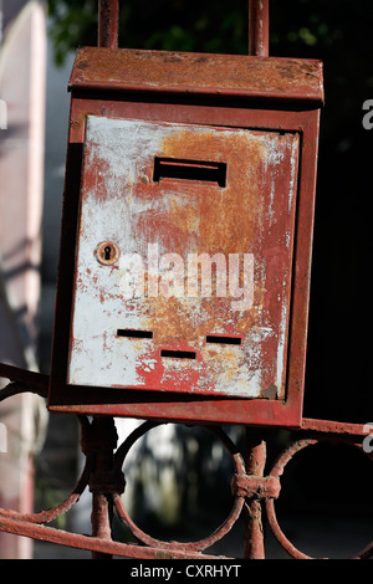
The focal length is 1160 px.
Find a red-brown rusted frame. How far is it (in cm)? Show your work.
Pixel: (300, 269)
Opposite edges: (178, 420), (203, 104)
Apparent size = √((203 - 178)² + (420 - 104)²) = 317 px
Physical size ≈ 28.6 cm
Depth = focal length × physical size / apparent size = 1160 × 28.6 / 317 = 104.7 cm
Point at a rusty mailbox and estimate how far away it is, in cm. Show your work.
Pixel: (187, 237)
Opposite edges: (175, 420), (198, 55)
Apparent size = √((198 - 175)² + (420 - 55)²) = 366 px
Physical size ≈ 32.5 cm
Depth = focal length × physical size / apparent size = 1160 × 32.5 / 366 = 103.0 cm
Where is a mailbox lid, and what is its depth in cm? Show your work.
Pixel: (198, 75)
Opposite edges: (73, 67), (322, 82)
Apparent size = √((322 - 73)² + (82 - 67)²) = 249 px
Physical size ≈ 22.7 cm
Depth = focal length × physical size / apparent size = 1160 × 22.7 / 249 = 105.8 cm
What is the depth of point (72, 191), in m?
1.058
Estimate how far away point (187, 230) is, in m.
1.029
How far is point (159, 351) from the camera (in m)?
1.025
